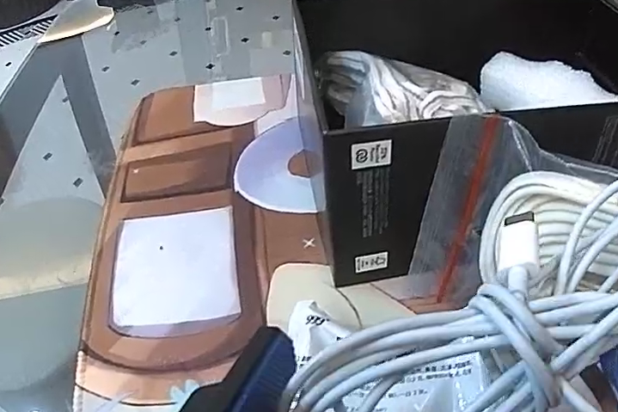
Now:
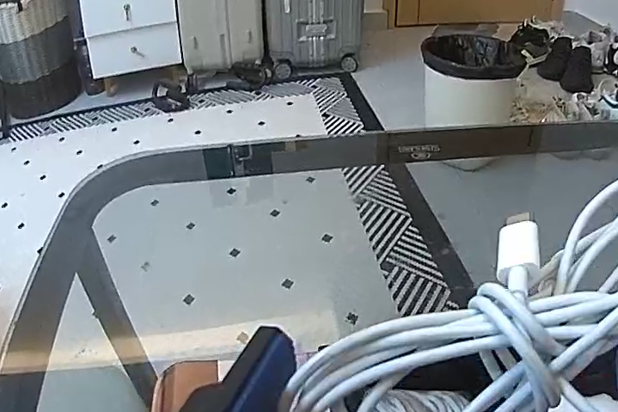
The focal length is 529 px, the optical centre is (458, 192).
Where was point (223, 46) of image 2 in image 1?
out of view
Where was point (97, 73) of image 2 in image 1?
out of view
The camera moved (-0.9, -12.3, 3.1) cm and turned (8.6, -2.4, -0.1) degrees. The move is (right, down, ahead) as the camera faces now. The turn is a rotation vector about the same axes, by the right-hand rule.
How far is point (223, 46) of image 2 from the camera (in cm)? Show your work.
Match in image 1: out of view, so can't triangulate
Depth by eye ≈ 163.0 cm
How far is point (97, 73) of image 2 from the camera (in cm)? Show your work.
Match in image 1: out of view, so can't triangulate
Depth by eye ≈ 149.1 cm
